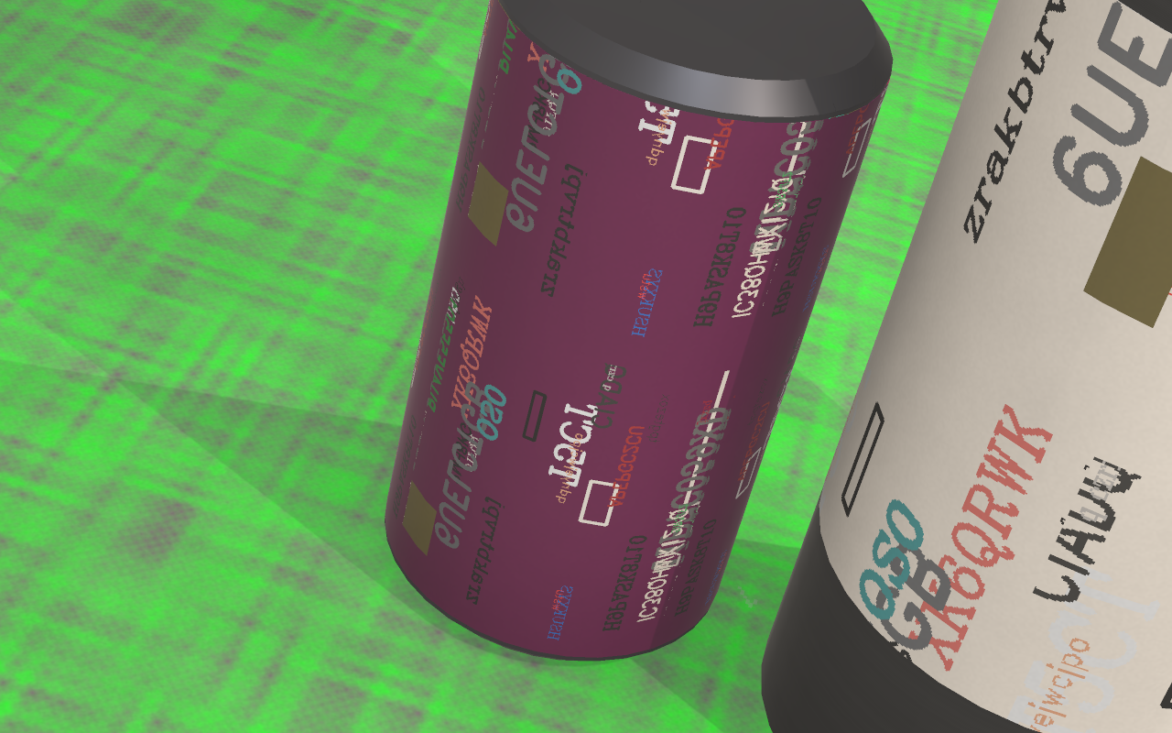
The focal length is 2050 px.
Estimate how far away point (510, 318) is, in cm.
33.6
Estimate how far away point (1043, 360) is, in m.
0.299
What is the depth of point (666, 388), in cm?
33.6
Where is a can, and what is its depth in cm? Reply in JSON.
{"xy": [622, 306], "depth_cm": 32.6}
